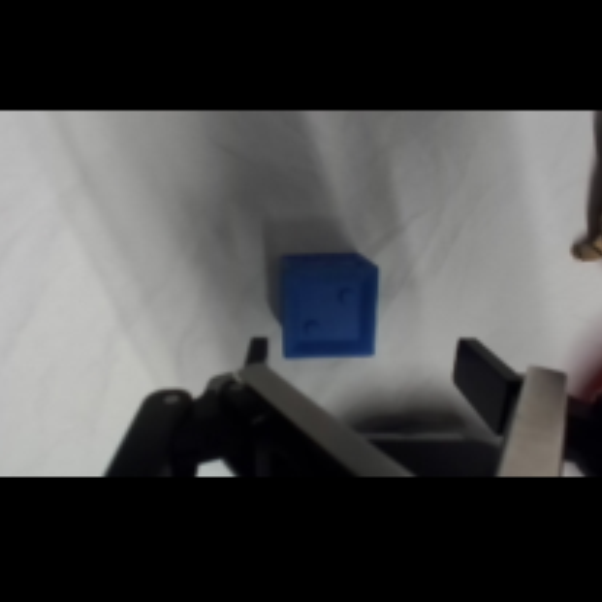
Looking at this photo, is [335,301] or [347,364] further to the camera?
[347,364]

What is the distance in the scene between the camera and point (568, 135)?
239 millimetres

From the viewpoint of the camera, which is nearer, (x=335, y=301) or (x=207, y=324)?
(x=335, y=301)

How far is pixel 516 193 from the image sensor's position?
0.246 m

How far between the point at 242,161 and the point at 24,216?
147mm

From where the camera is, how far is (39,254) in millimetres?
231

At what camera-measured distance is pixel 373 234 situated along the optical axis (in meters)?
0.246

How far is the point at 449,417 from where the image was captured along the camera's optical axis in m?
0.289

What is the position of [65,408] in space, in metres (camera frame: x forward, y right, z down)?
(0.261, -0.177, 0.081)

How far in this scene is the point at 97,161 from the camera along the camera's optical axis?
0.722 ft

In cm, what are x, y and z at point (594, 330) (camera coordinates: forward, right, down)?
(27.9, 22.7, 2.3)

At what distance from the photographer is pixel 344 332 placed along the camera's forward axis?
215 mm

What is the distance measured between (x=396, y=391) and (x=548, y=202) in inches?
6.83

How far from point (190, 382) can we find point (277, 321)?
8.1 cm

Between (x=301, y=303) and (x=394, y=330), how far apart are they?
9.3 cm

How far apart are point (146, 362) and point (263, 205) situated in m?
0.142

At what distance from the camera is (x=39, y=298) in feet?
0.782

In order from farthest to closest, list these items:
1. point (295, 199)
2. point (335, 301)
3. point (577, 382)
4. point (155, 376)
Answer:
point (577, 382)
point (155, 376)
point (295, 199)
point (335, 301)

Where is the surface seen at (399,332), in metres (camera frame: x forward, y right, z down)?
(0.267, 0.074, 0.024)

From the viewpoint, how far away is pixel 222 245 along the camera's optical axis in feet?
0.786

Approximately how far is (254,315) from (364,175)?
0.123 m

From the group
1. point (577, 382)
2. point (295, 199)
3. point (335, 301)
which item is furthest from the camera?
point (577, 382)

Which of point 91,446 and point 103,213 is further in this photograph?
point 91,446
